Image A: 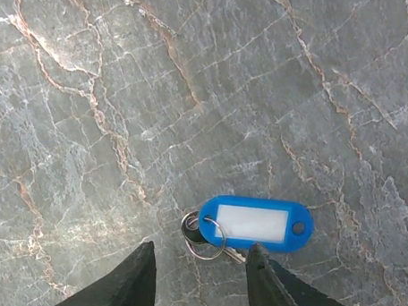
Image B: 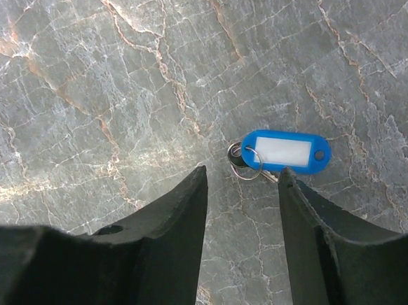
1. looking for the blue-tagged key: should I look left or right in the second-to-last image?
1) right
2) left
1)
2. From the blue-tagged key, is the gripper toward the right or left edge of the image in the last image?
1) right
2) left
2)
